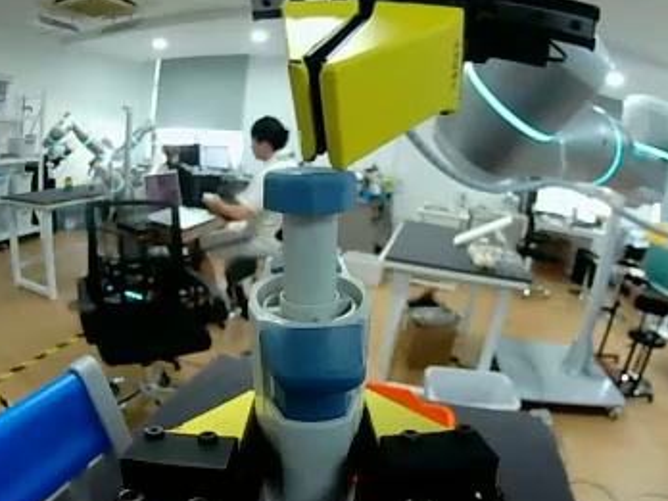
(1) Tell me how much more distant pixel (605,357) is than pixel (511,405). Spell it out.
Solution: Ninety-six centimetres.
(2) For this image, determine the depth of pixel (246,273). Spell it out.
Solution: Two hundred thirty centimetres.
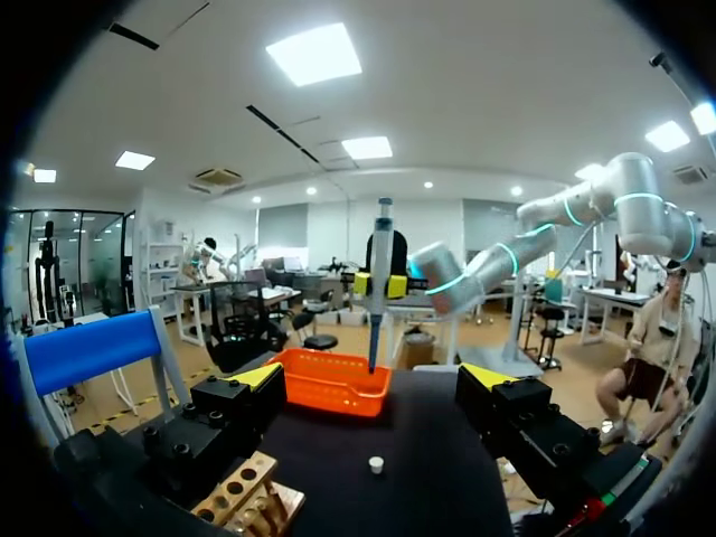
(3) Tell me how much more distant pixel (185,364) is than the stopper located at (377,463). Spell it out.
Solution: One hundred sixty-one centimetres.
(4) For this image, determine the depth of pixel (469,141). Spell it out.
Solution: Two hundred forty-nine centimetres.
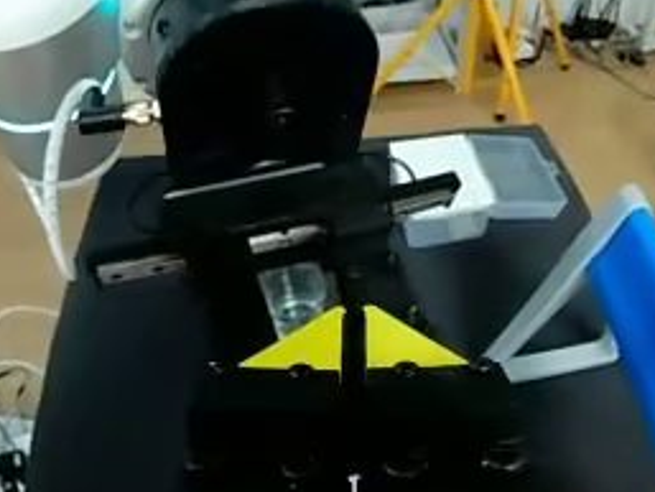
(5) Tell me how much more distant pixel (146,161) is than pixel (263,225). Spell it out.
Solution: Sixty-one centimetres.
(6) For this image, determine the depth of pixel (590,133). Spell it out.
Solution: One hundred ninety-five centimetres.
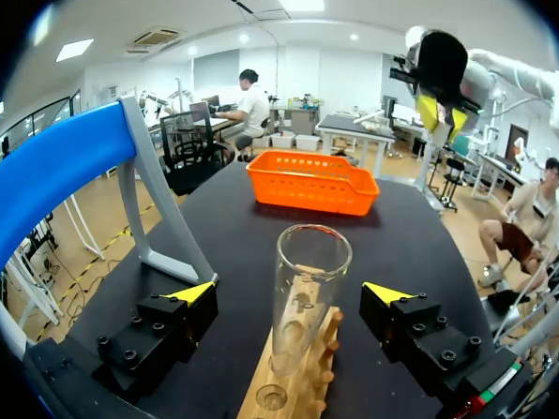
(7) Tell me how much more distant pixel (306,141) is than pixel (457,221). Spell it out.
Solution: One hundred seventy-three centimetres.
(8) For this image, determine the depth of pixel (225,307). Spell it out.
Solution: Twenty-four centimetres.
